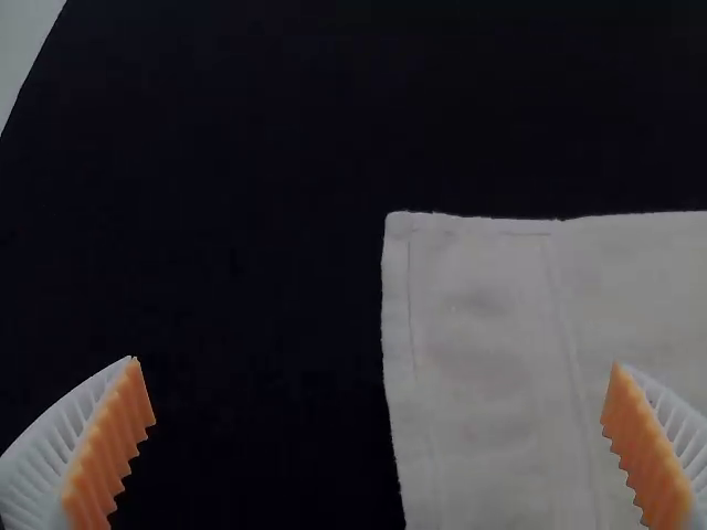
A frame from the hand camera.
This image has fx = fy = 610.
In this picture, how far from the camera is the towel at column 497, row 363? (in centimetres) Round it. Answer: Depth: 26 cm.
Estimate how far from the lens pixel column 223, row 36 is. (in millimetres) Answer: The depth is 390 mm.
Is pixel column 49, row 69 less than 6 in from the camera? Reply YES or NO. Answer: NO
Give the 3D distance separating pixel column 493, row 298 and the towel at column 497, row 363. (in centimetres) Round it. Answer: Somewhere around 3 cm.
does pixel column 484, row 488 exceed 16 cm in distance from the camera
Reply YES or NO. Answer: YES
